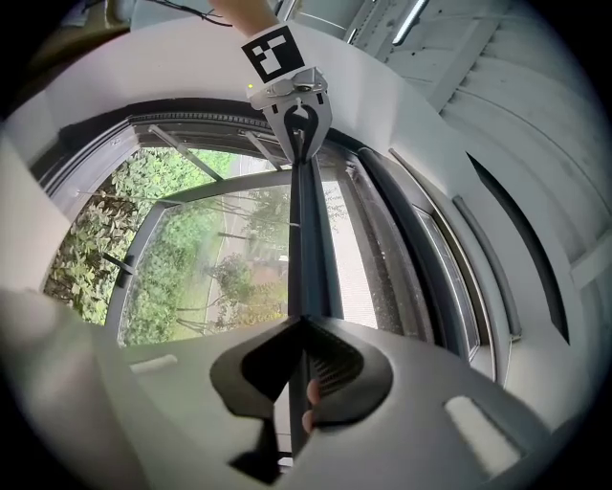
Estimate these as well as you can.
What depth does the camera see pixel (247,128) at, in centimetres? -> 32.3 cm.
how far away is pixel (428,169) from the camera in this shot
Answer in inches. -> 17.9 in.
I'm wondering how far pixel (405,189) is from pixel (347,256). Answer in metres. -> 0.527 m.
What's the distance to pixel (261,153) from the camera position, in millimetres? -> 412 mm.
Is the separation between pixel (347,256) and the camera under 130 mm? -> No.
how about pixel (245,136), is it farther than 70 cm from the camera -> No.
